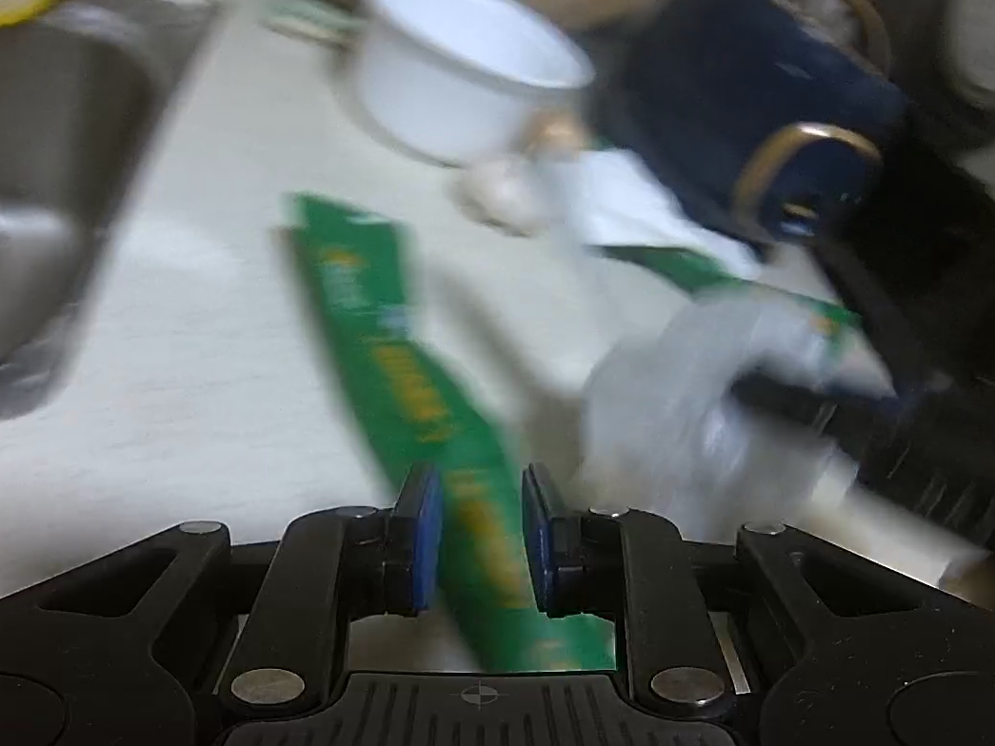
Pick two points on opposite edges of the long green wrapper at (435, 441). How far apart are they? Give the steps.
Real size: about 3.9 cm
Endpoints: (382, 469), (484, 416)
Apparent size = sqrt((484 - 382)^2 + (469 - 416)^2) = 115 px
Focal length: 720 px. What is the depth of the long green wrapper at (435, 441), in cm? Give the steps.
Depth = focal length * real size / apparent size = 720 * 3.9 / 115 = 24.4 cm
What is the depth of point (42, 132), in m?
0.440
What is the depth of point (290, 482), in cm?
22.2
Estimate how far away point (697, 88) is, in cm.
46.9
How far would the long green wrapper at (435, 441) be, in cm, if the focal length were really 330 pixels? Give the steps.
Depth = focal length * real size / apparent size = 330 * 3.9 / 115 = 11.2 cm
